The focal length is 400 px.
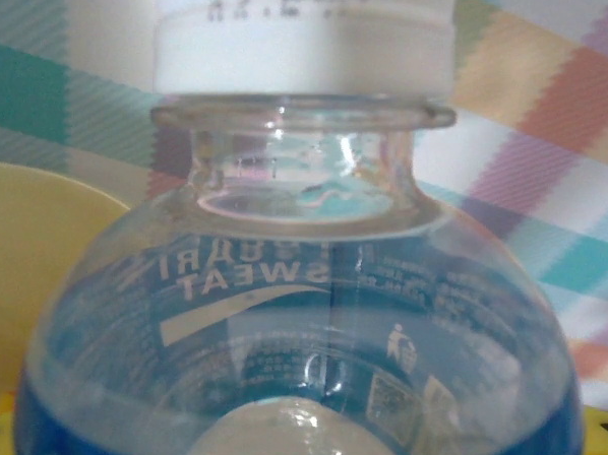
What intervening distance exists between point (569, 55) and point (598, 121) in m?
0.085

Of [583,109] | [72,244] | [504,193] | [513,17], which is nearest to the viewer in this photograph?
[72,244]

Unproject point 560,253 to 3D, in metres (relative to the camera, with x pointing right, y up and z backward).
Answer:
(0.336, -0.034, -0.527)

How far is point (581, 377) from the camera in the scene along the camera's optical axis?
0.715 m

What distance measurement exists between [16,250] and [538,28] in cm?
49.0

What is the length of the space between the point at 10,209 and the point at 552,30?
484 millimetres

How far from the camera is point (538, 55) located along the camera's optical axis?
1.220 ft

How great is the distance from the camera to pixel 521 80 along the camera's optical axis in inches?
15.20

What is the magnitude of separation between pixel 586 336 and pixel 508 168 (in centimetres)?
38.4

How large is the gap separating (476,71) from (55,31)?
15.18 inches

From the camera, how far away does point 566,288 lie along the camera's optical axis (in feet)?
1.872

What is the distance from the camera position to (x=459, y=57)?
14.64 inches

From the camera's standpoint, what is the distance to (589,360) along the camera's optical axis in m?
0.682

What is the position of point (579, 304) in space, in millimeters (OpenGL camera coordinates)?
(405, -113, -592)

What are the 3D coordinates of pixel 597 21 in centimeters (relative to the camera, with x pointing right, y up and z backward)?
(25.6, 18.0, -35.6)

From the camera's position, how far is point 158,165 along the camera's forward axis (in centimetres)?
43.5

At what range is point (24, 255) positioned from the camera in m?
0.328

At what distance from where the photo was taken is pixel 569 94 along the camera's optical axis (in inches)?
15.58

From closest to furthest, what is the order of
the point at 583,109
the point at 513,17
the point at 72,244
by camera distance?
the point at 72,244 < the point at 513,17 < the point at 583,109

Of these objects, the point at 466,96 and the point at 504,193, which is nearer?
the point at 466,96

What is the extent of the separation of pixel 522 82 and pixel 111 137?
0.414 metres

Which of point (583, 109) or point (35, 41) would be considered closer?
point (35, 41)
